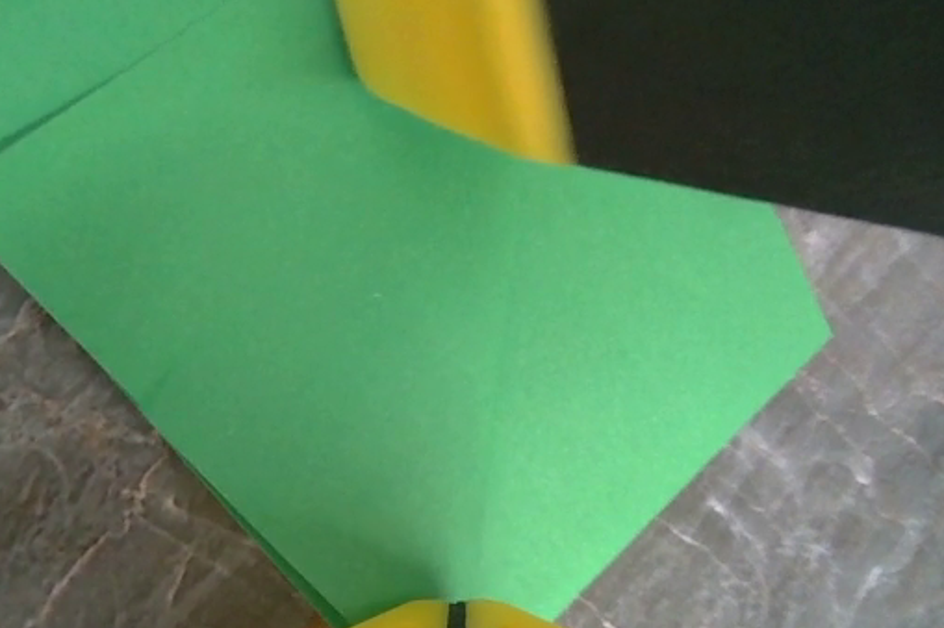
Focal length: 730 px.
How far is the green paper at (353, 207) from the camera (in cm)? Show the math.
True size ~ 9.2 cm
Edges: (185, 33), (652, 517)
Size in pixels = sqrt((652 - 185)**2 + (517 - 33)**2) = 673 px
Distance from the camera = focal length * true size / size in pixels = 730 * 9.2 / 673 = 10.0 cm
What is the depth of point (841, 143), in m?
0.051
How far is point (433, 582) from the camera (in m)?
0.099
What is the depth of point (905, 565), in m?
0.143
